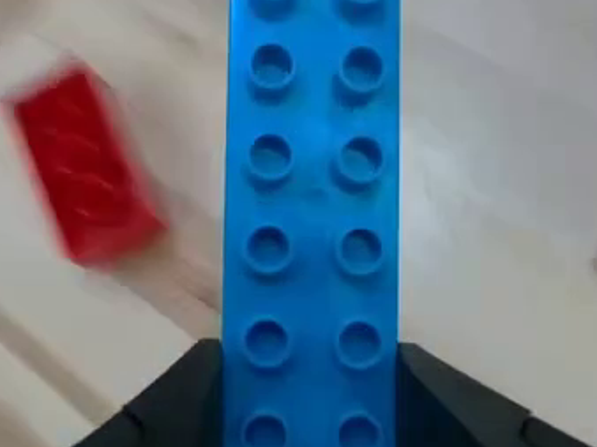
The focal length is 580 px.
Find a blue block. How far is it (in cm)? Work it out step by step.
Location: (311, 241)
Edge pixels: (226, 210), (398, 213)
Size in the image = √((398 - 226)² + (213 - 210)²) = 172 px
True size ≈ 2.9 cm
Depth = focal length × true size / size in the image = 580 × 2.9 / 172 = 9.8 cm
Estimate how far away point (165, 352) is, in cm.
19.6
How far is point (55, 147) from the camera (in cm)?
18.8
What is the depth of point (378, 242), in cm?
9.5
